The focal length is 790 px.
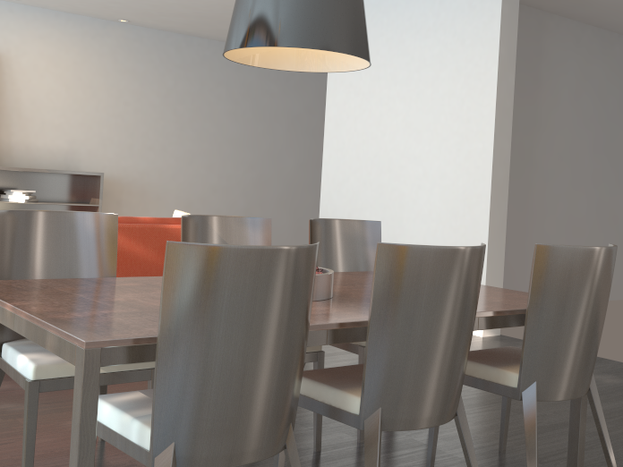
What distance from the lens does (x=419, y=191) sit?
7.02 metres

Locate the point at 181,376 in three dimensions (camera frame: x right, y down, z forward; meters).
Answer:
(-0.32, 0.35, 2.01)

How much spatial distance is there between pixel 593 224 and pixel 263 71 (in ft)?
17.4

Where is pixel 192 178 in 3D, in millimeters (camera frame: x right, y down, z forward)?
(-1665, -777, 11178)

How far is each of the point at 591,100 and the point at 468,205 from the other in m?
3.23

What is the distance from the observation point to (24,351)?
2.88 m

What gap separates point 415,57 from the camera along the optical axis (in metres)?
7.07

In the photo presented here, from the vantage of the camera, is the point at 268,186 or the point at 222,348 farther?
the point at 268,186

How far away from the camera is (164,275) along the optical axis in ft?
6.51

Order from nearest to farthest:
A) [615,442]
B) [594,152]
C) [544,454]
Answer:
1. [544,454]
2. [615,442]
3. [594,152]

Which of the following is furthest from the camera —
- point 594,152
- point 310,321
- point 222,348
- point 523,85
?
point 594,152

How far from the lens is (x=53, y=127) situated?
9.95 metres

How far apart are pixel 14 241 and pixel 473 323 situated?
1782 millimetres

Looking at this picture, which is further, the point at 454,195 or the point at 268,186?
the point at 268,186

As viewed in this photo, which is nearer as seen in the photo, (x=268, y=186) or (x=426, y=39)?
(x=426, y=39)

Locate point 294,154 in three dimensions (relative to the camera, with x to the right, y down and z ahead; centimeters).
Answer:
(-27, -122, 1219)

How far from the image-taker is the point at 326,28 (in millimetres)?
2752

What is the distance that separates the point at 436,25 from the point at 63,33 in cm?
524

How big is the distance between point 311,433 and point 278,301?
5.89ft

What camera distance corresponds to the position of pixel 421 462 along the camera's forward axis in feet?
11.1

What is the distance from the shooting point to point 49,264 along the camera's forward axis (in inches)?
128

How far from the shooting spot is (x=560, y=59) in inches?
334

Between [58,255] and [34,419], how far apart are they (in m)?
0.78
